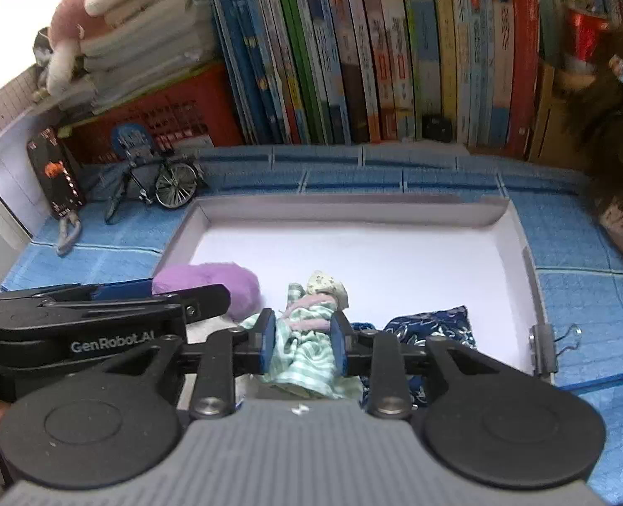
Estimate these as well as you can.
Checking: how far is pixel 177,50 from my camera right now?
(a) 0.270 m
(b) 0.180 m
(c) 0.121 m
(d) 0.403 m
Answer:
(a) 0.270 m
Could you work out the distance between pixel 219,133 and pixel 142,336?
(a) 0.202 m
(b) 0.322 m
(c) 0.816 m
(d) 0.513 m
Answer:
(b) 0.322 m
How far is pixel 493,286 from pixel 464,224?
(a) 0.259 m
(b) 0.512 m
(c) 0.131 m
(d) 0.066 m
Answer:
(d) 0.066 m
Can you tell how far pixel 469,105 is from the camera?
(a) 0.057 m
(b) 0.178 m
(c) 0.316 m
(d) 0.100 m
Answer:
(c) 0.316 m
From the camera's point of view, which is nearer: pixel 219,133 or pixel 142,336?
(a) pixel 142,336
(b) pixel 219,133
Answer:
(a) pixel 142,336
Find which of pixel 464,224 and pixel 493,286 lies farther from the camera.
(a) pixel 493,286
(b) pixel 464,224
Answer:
(b) pixel 464,224
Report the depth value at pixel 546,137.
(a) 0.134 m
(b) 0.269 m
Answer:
(b) 0.269 m
